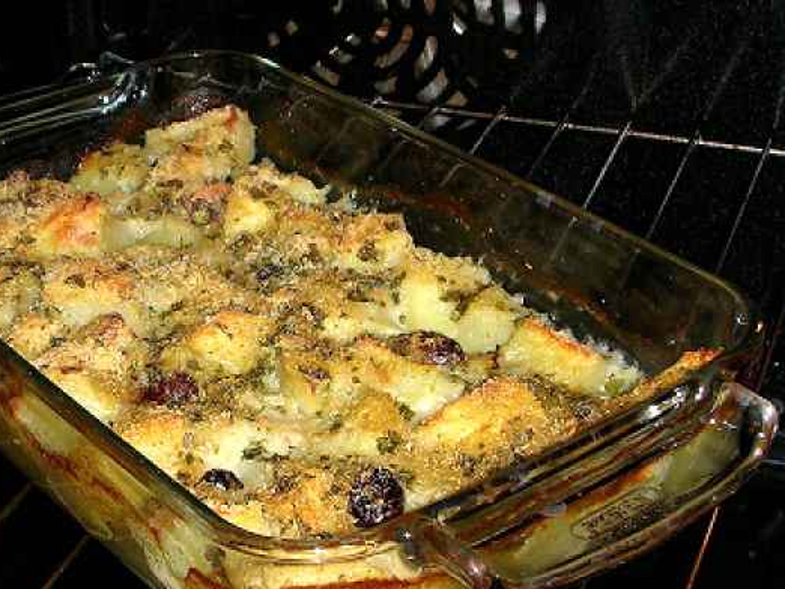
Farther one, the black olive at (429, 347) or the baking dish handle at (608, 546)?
the black olive
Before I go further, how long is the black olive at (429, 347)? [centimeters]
2.6 cm
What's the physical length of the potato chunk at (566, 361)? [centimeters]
4.5 cm
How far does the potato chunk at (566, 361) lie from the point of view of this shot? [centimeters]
68.0 cm
